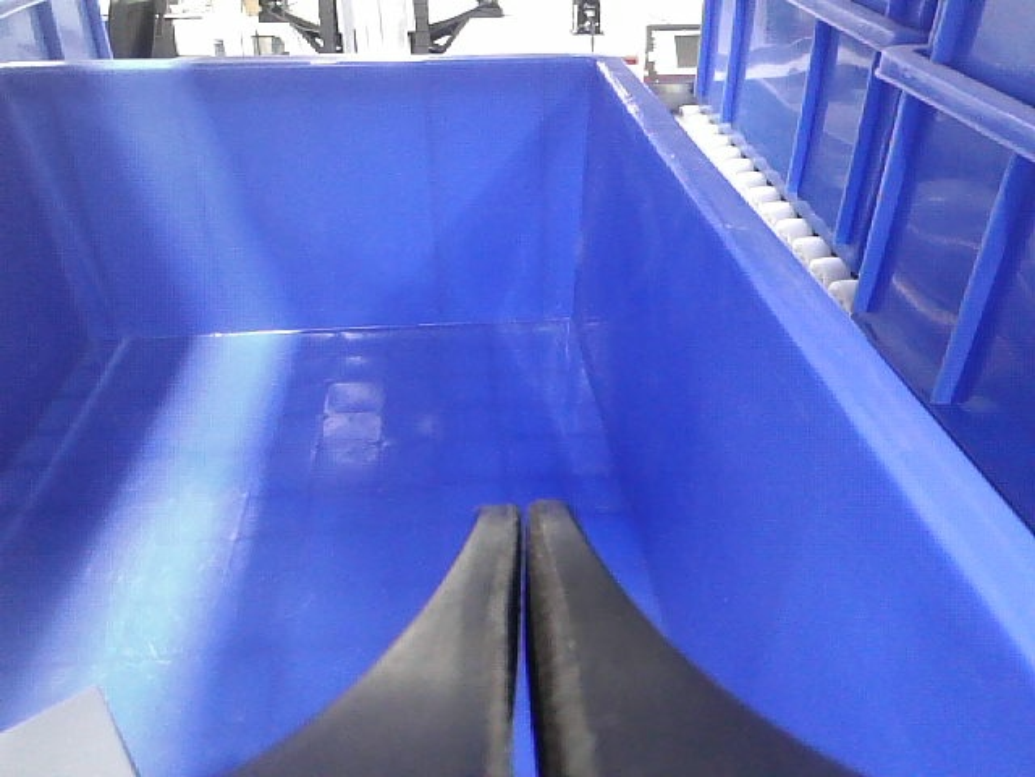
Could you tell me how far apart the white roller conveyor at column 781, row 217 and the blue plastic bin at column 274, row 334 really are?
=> Approximately 0.434 m.
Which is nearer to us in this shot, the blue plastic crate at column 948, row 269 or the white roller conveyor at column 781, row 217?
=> The blue plastic crate, by the look of it.
